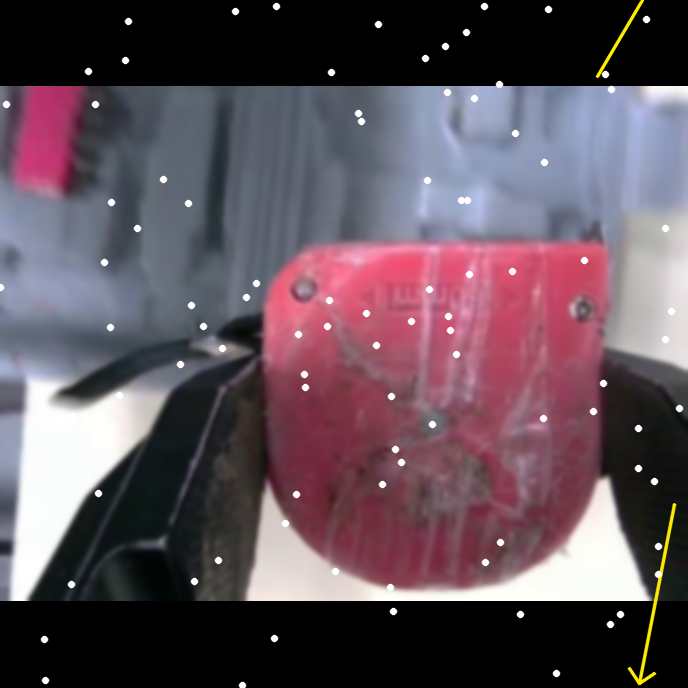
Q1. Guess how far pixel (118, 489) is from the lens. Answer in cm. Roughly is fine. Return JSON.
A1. {"estimate_cm": 6}

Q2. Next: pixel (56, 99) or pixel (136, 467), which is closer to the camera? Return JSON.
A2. {"estimate": "pixel (136, 467)"}

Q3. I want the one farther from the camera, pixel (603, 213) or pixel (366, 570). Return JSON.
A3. {"estimate": "pixel (603, 213)"}

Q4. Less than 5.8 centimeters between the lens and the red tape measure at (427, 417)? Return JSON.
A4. {"estimate": false}

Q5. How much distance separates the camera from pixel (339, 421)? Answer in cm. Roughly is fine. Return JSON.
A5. {"estimate_cm": 9}

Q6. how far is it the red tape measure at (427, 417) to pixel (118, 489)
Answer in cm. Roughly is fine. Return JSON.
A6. {"estimate_cm": 4}

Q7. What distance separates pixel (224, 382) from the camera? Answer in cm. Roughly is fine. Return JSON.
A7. {"estimate_cm": 8}

